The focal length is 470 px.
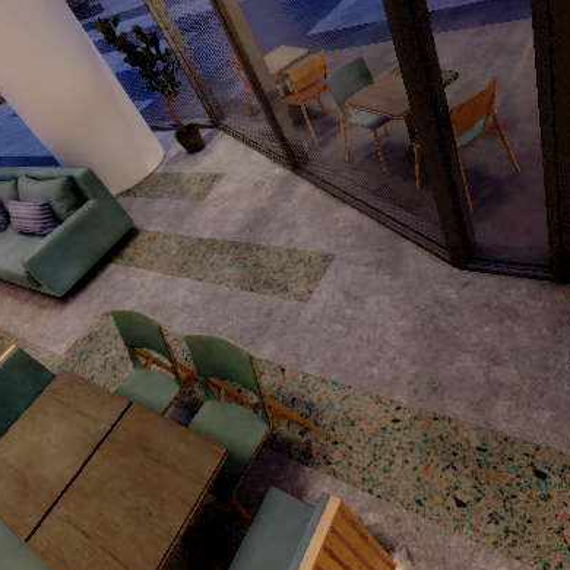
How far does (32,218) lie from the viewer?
481 centimetres

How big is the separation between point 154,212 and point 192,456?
384 cm

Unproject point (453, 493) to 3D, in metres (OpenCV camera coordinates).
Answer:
(0.80, 0.96, 2.25)

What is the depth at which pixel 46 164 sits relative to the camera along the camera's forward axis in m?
9.58

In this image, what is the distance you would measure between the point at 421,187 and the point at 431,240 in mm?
713

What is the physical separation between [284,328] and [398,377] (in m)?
0.94

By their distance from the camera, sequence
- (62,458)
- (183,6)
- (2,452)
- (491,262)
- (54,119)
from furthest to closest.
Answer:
(183,6)
(54,119)
(491,262)
(2,452)
(62,458)

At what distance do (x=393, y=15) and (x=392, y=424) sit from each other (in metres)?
2.06

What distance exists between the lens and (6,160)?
35.9ft

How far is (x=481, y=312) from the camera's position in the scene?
9.15 ft

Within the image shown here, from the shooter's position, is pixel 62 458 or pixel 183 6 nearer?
pixel 62 458

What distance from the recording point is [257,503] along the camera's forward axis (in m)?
2.64

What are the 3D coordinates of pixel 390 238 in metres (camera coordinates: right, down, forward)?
(0.83, -0.37, 3.53)

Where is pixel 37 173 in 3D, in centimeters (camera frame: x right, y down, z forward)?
(-264, -123, 515)

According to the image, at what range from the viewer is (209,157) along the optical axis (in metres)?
5.83

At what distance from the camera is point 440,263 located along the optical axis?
316cm

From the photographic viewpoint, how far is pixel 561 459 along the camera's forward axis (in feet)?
7.00

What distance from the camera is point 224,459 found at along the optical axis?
1994 millimetres

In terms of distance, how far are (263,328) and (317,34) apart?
7550mm

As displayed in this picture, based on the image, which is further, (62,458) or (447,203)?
(447,203)

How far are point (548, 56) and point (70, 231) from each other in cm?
427

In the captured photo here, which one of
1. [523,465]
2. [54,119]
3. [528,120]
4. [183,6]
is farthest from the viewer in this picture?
[183,6]

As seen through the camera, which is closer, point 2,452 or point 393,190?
point 2,452
